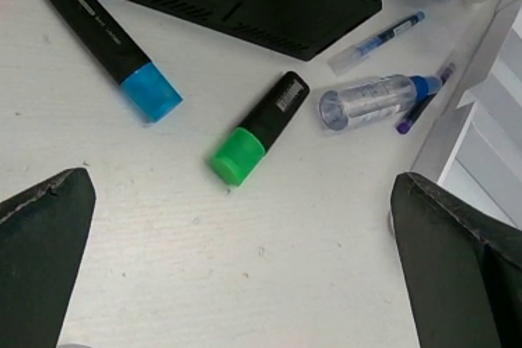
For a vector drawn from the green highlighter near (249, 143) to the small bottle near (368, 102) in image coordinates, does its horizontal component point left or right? right
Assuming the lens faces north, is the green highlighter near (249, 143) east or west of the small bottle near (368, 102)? west
